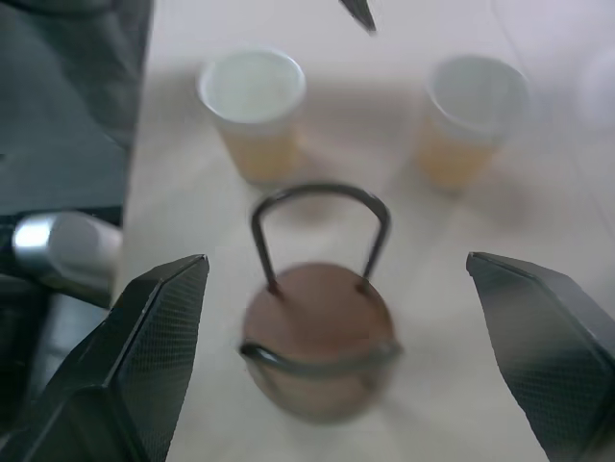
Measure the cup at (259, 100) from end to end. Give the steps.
Actual size ≈ 10.2 cm
Opposite edges: (234, 52), (294, 167)
Size in the image = √((294 − 234)² + (167 − 52)²) = 130 px
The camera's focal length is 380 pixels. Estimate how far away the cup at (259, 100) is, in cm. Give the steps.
Depth = focal length × actual size ÷ size in the image = 380 × 10.2 ÷ 130 = 29.8 cm
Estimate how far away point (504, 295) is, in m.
0.086
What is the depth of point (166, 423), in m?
0.072
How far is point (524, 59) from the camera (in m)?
0.405
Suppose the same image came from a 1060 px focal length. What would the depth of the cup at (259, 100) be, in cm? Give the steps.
Depth = focal length × actual size ÷ size in the image = 1060 × 10.2 ÷ 130 = 83.2 cm
